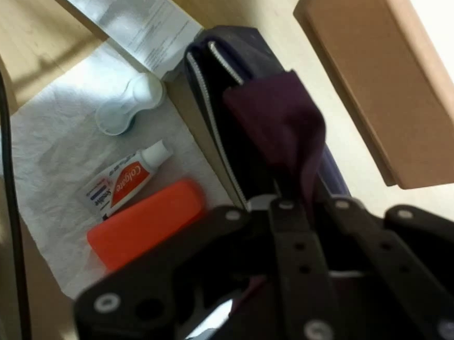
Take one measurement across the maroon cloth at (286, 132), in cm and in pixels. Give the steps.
Real size ≈ 3.0 cm
Opposite edges: (260, 151), (319, 109)
Apparent size = sqrt((319 - 260)^2 + (151 - 109)^2) = 72 px
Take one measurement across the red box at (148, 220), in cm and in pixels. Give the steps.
Real size ≈ 10.7 cm
Opposite edges: (96, 254), (200, 188)
Apparent size = sqrt((200 - 96)^2 + (254 - 188)^2) = 123 px
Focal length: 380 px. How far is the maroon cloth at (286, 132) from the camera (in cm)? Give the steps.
Depth = focal length * real size / apparent size = 380 * 3.0 / 72 = 15.8 cm
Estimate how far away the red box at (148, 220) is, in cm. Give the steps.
Depth = focal length * real size / apparent size = 380 * 10.7 / 123 = 33.1 cm
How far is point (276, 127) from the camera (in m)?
0.149
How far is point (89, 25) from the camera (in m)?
0.323
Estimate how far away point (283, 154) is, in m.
0.145
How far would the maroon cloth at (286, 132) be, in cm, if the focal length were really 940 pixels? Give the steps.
Depth = focal length * real size / apparent size = 940 * 3.0 / 72 = 39.2 cm
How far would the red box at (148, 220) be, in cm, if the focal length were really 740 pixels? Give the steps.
Depth = focal length * real size / apparent size = 740 * 10.7 / 123 = 64.4 cm
